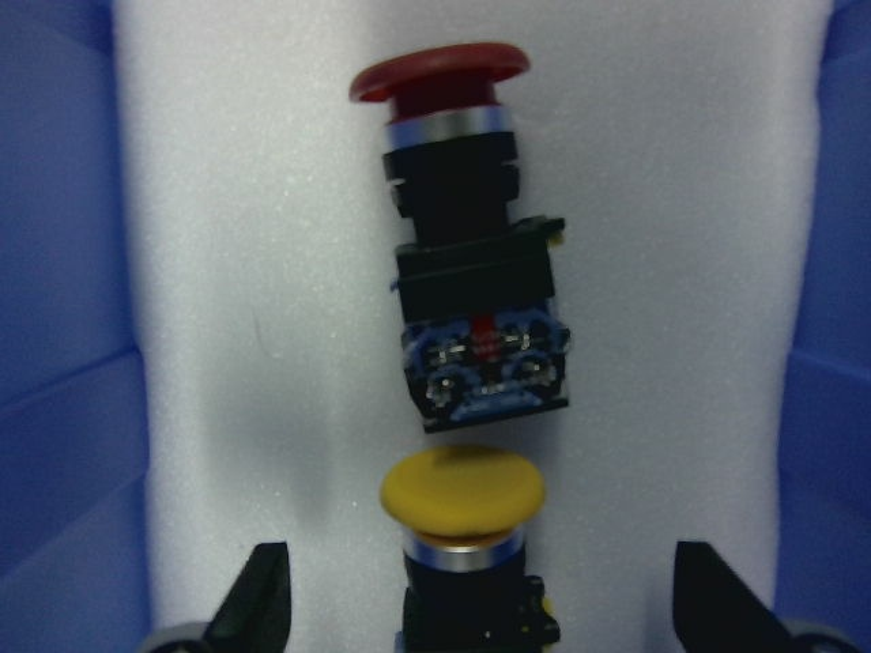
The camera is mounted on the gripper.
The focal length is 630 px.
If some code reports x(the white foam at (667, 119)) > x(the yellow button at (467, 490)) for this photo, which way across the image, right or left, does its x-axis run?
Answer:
right
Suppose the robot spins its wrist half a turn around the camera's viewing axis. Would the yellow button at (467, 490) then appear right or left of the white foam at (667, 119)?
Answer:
right
